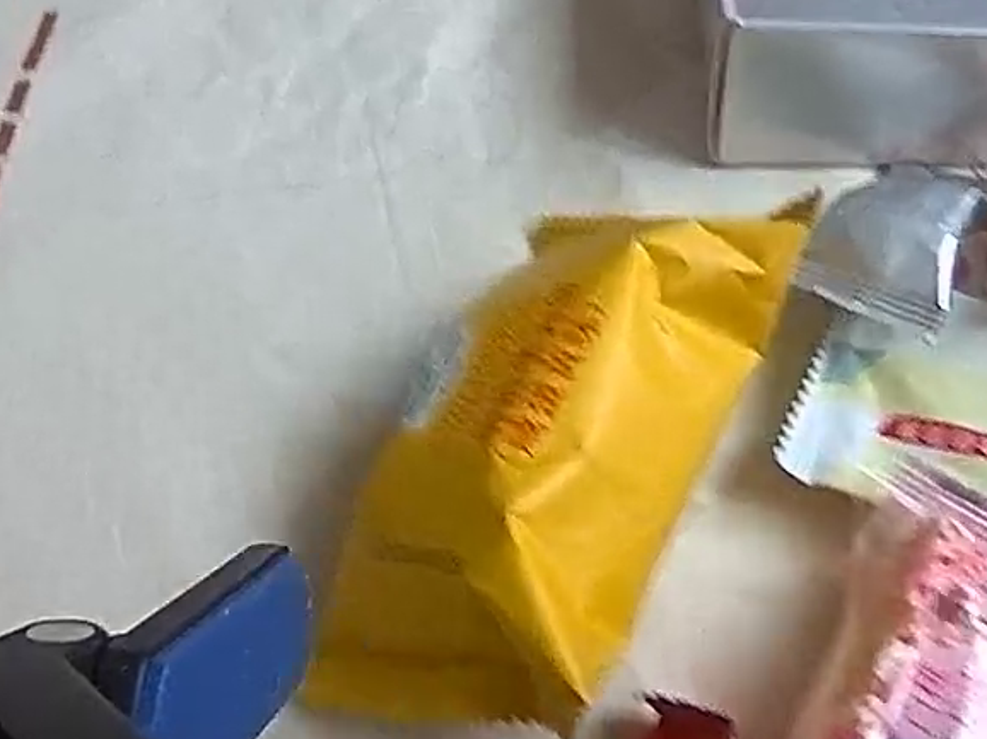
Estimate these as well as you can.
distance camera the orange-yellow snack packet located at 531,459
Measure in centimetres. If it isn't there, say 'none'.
20.3 cm.
